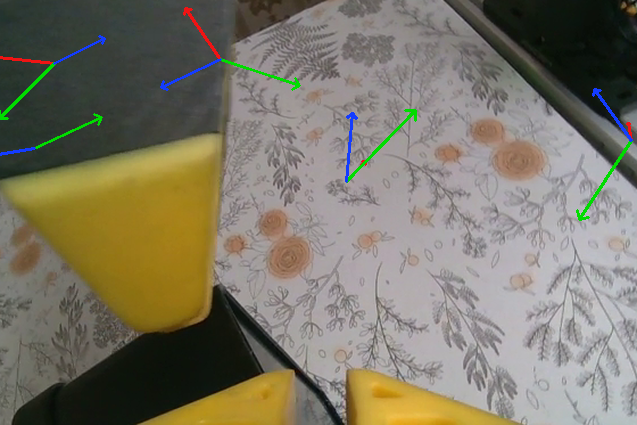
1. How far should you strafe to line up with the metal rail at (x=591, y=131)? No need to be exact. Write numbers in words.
right: nine inches
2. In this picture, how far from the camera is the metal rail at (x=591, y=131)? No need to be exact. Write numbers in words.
fourteen inches
